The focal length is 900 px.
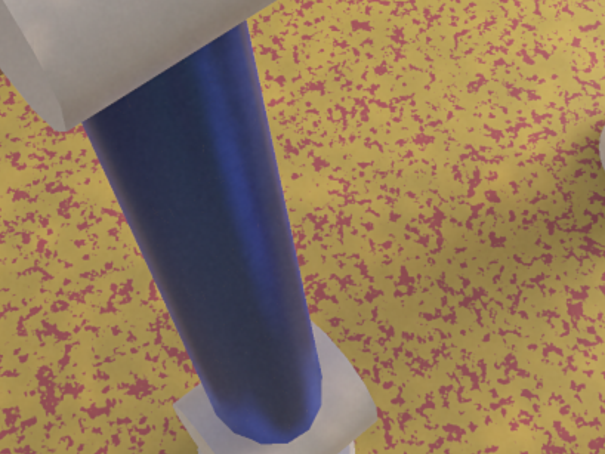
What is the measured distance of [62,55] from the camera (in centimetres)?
23.9

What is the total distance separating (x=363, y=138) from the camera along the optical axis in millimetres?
835

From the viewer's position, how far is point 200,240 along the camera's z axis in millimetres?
360

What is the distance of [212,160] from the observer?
0.325 m
